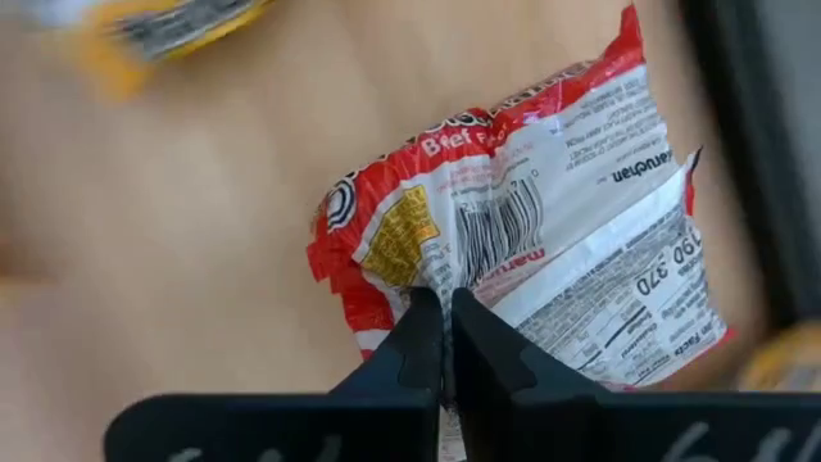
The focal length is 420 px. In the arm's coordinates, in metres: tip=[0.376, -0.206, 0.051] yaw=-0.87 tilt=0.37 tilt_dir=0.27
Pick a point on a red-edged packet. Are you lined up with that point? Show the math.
Red-edged packet: at (539, 220)
Spot straight below the gripper: (413, 277)
Gap right in the image: about 0.029 m
Gap up in the image: about 0.022 m
Image right, in the arm's axes = (cos(yaw), sin(yaw)) = (cos(-0.87), sin(-0.87)) = (0.645, -0.764)
Image up, in the arm's axes = (-sin(yaw), cos(yaw)) = (0.764, 0.645)
Move = gap right * image right + gap up * image up = 0.029 * (0.645, -0.764) + 0.022 * (0.764, 0.645) = (0.036, -0.008) m
Target = tip + move = (0.376, -0.206) + (0.036, -0.008) = (0.412, -0.214) m
Distance to move = sqrt(0.036^2 + (-0.008)^2) = 0.037 m
Lined up (within 0.02 m)? 0.037 >= 0.02, so no
